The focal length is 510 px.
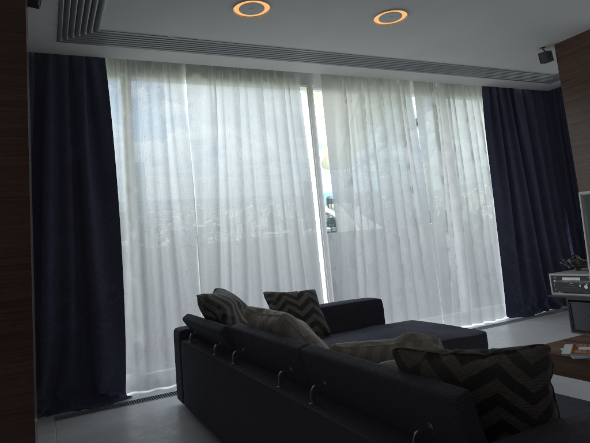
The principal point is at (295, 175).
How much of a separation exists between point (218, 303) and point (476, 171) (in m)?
3.62

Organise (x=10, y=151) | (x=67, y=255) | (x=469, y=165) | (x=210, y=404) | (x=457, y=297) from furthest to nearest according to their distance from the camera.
1. (x=469, y=165)
2. (x=457, y=297)
3. (x=67, y=255)
4. (x=210, y=404)
5. (x=10, y=151)

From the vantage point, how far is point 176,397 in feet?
11.8

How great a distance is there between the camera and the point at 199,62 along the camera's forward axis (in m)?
4.24

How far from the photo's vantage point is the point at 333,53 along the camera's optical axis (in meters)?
4.30

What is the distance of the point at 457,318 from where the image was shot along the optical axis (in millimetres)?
5120

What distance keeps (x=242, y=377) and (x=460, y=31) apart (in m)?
3.16

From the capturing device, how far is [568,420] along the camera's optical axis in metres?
1.22

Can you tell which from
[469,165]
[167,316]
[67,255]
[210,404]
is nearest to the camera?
[210,404]

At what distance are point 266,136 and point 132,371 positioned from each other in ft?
7.14

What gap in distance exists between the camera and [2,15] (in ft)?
7.26

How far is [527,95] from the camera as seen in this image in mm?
6081

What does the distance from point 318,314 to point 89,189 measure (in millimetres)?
1906

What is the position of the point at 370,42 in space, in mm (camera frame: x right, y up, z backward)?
(617, 1088, -4147)

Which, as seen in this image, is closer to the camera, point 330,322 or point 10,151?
point 10,151

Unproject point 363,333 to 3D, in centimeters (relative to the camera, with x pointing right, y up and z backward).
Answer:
(47, -109, -353)

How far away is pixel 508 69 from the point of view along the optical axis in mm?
5210

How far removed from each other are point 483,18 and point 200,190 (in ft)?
8.53

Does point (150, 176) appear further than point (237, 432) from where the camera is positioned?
Yes

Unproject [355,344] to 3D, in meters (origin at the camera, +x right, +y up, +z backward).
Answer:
(0.21, -0.60, -1.80)

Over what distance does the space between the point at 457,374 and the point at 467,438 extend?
0.17 m

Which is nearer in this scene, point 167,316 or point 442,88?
point 167,316

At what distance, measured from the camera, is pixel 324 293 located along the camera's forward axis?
470cm
